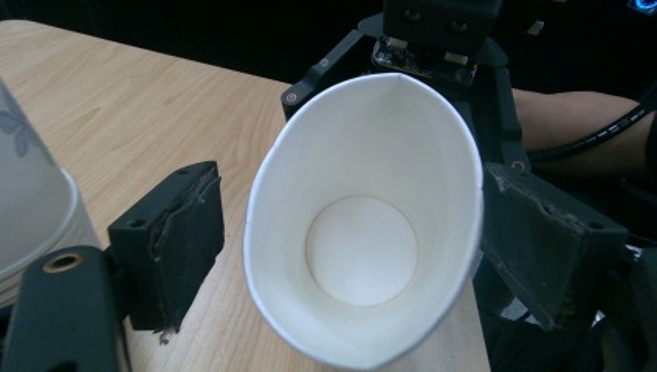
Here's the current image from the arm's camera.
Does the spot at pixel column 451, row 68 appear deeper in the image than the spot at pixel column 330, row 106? Yes.
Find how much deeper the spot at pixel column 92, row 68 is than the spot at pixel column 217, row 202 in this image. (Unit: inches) ~11.8 in.
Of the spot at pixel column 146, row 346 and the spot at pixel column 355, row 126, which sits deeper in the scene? The spot at pixel column 146, row 346.
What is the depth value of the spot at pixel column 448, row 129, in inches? ~4.1 in.
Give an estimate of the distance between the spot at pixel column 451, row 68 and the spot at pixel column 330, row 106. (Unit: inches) ~3.1 in.
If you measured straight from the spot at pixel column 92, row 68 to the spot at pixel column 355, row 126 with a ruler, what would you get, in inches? ~16.5 in.
